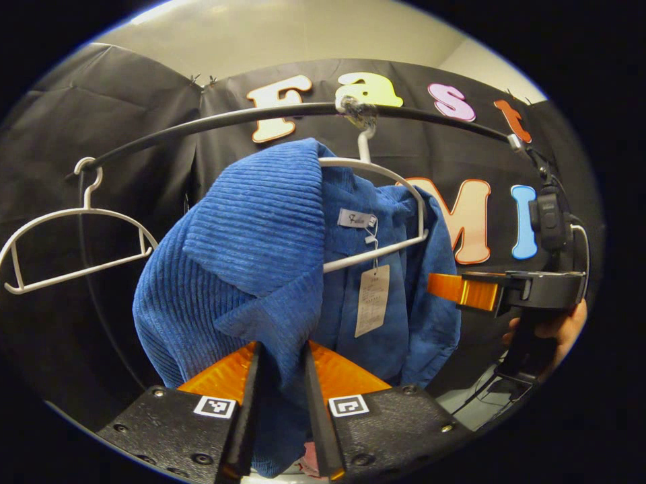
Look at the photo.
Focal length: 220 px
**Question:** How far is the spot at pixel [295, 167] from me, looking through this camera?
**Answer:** 119mm

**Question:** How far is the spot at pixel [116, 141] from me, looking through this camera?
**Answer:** 308mm

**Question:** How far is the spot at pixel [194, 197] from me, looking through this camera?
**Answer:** 710mm

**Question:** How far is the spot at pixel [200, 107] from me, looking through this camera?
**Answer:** 647mm

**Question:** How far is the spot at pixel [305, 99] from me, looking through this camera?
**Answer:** 602mm

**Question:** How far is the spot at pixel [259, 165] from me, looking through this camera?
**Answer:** 117mm

